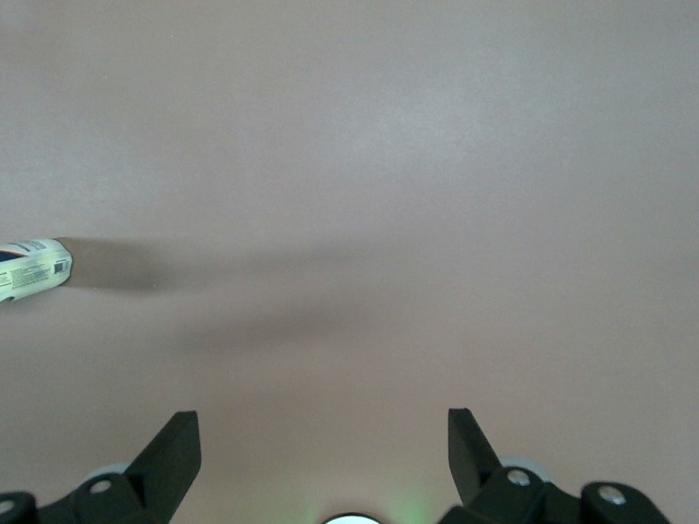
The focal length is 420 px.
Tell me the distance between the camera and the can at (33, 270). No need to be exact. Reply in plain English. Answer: Close to 52 centimetres.
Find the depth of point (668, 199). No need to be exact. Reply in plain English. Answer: Depth: 58 centimetres.
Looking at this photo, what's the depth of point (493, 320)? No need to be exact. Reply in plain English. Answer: It's 62 centimetres away.
